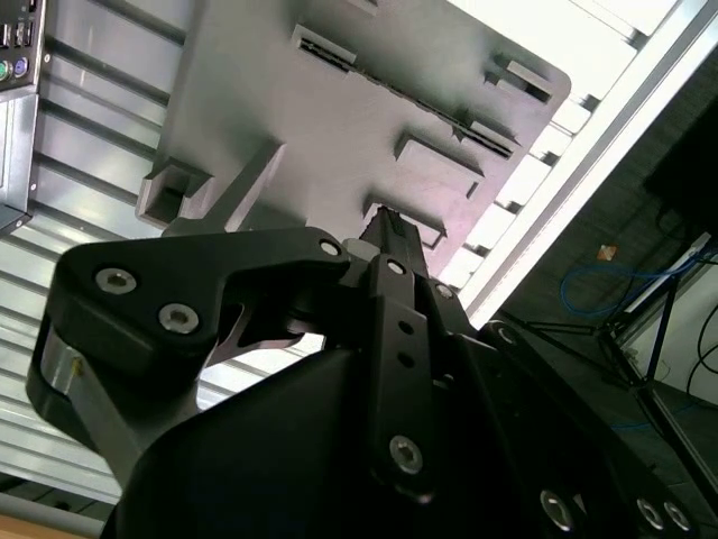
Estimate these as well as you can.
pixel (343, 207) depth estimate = 309 millimetres.
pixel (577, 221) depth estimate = 1189 millimetres.
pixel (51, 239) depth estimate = 341 millimetres.
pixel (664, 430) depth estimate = 987 millimetres.
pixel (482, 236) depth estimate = 324 millimetres.
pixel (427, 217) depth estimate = 310 millimetres.
